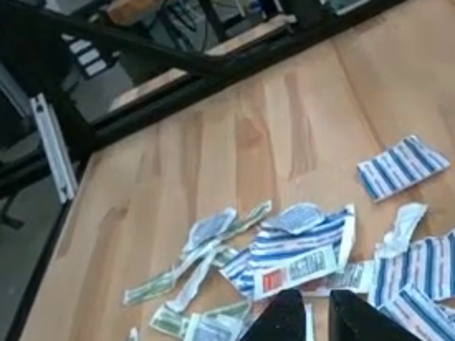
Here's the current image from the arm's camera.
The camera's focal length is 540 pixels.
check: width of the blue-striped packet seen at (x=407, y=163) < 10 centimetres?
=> yes
